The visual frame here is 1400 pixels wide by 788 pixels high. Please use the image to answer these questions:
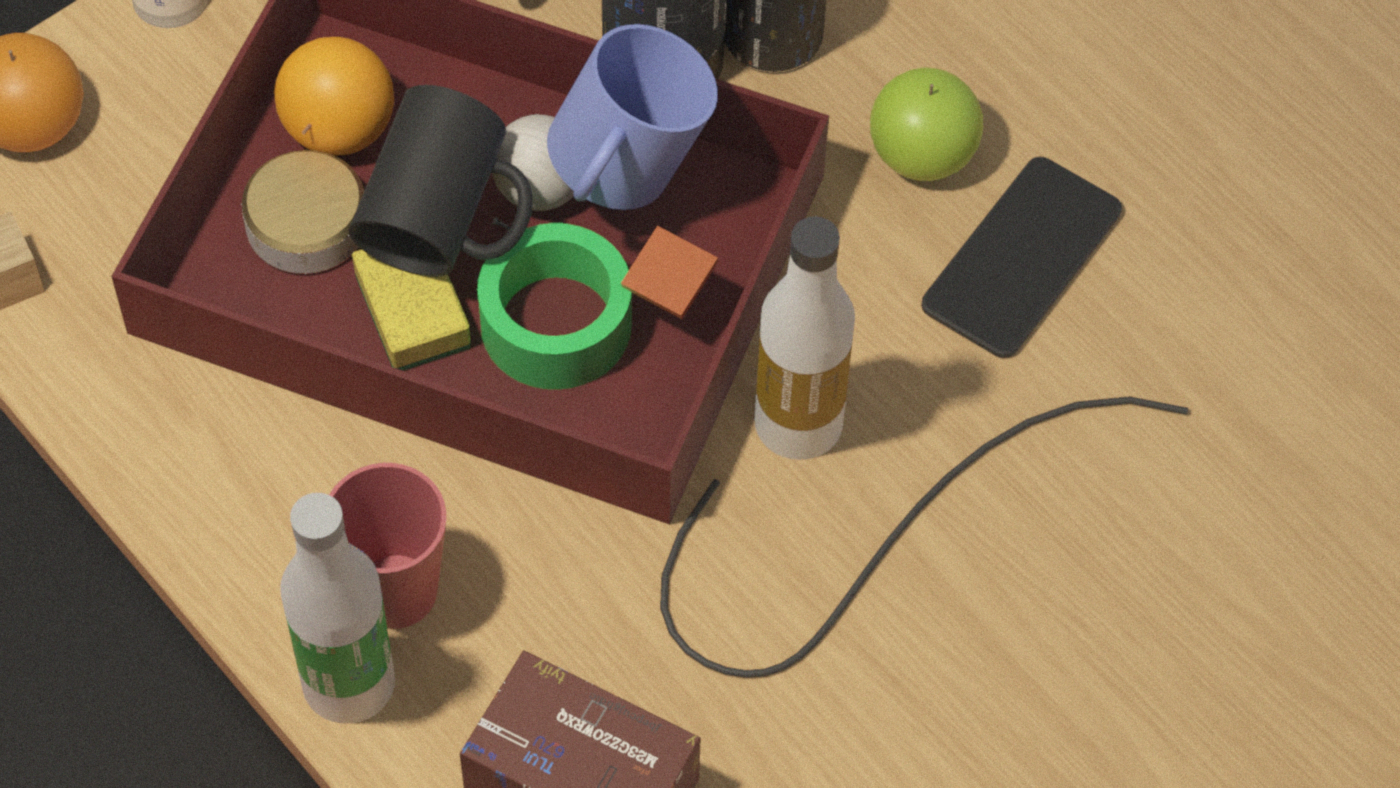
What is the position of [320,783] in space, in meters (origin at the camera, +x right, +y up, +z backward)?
(-0.243, -0.250, -2.001)

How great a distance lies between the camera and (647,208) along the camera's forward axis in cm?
219.6

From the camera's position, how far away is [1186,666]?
203.0 centimetres

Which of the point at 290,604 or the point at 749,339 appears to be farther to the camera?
the point at 749,339

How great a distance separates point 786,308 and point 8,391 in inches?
21.57

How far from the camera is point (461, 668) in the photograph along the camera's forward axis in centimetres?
202.1

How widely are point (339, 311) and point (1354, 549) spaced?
70.6 centimetres

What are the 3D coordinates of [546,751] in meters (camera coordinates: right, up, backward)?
(-0.094, -0.220, -1.918)

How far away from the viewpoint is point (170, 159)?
87.13 inches

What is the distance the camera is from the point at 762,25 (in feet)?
7.242

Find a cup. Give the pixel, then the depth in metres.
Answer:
(396,534), 2.036 metres

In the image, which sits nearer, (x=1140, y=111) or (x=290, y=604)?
(x=290, y=604)

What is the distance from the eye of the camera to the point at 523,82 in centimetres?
224.8

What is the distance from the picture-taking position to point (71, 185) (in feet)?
7.221

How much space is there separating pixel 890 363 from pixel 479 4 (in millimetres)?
385

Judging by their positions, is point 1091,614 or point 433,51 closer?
point 1091,614

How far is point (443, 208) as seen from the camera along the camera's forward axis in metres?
2.076

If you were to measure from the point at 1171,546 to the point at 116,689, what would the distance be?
110.5cm
